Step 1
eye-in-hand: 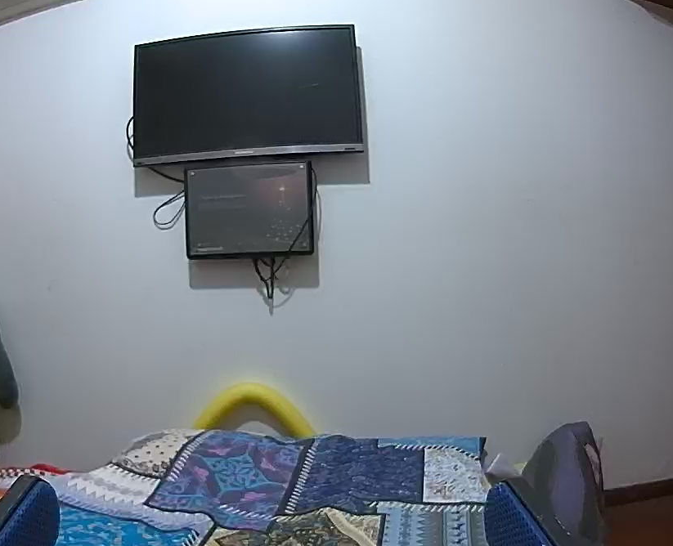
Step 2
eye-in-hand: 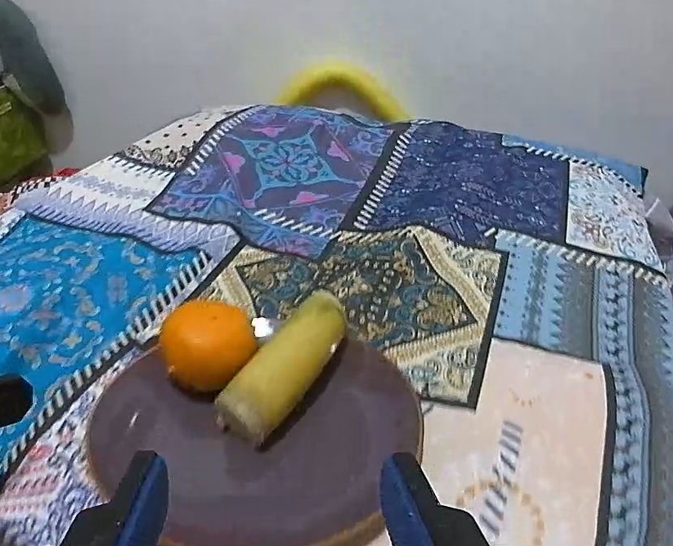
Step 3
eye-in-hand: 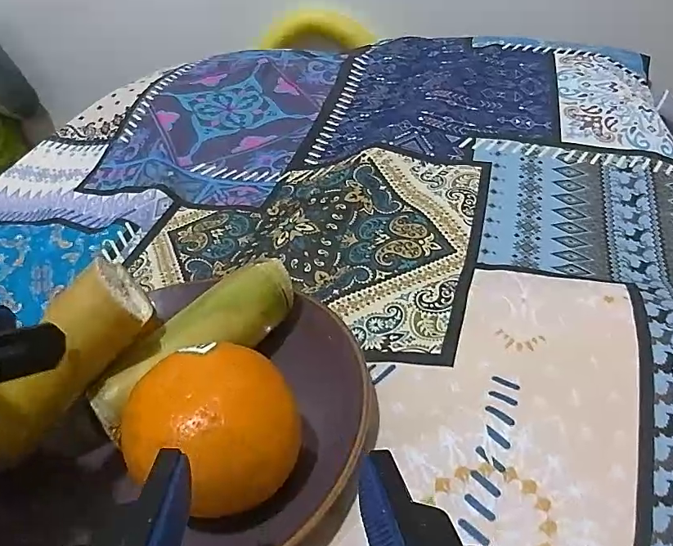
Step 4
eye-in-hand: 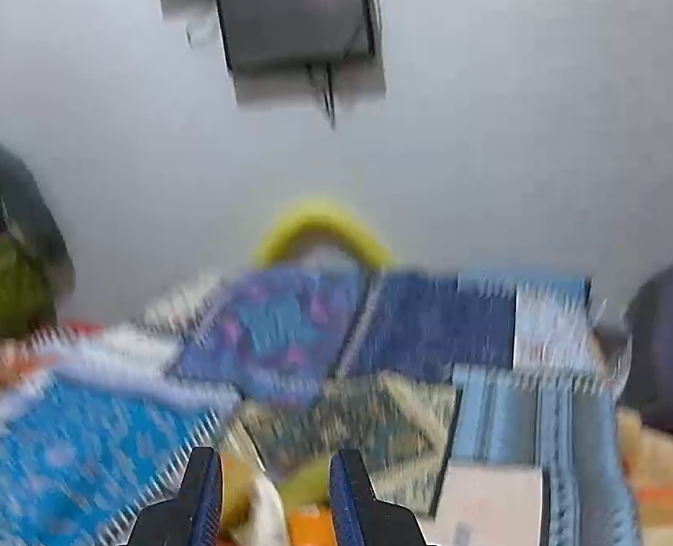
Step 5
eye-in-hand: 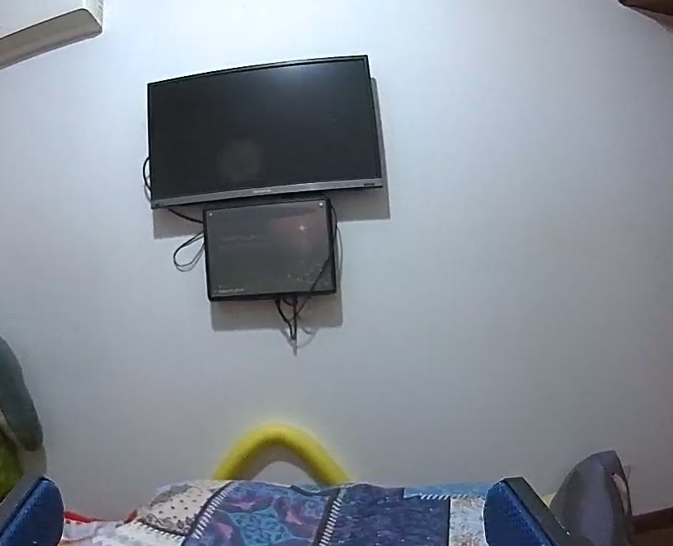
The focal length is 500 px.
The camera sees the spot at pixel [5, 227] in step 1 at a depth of 1.56 m.
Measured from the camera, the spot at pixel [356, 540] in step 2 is 0.23 m away.
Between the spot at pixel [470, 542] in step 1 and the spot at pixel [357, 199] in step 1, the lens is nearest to the spot at pixel [470, 542] in step 1.
